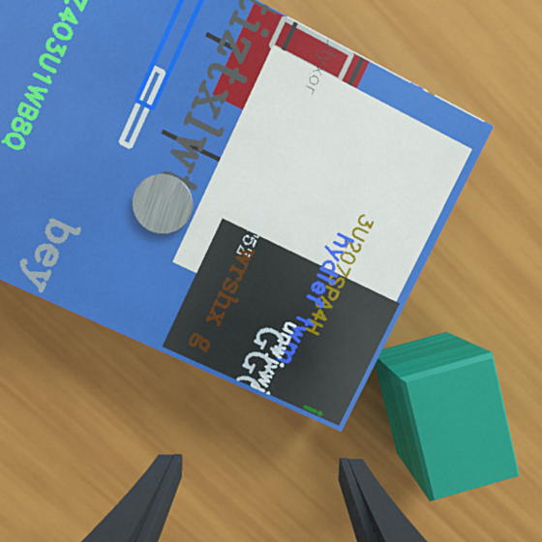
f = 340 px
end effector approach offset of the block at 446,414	1.0 in
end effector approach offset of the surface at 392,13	2.3 in
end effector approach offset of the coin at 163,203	1.2 in
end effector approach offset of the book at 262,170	1.3 in
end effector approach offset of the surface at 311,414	1.3 in
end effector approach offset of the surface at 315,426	2.2 in
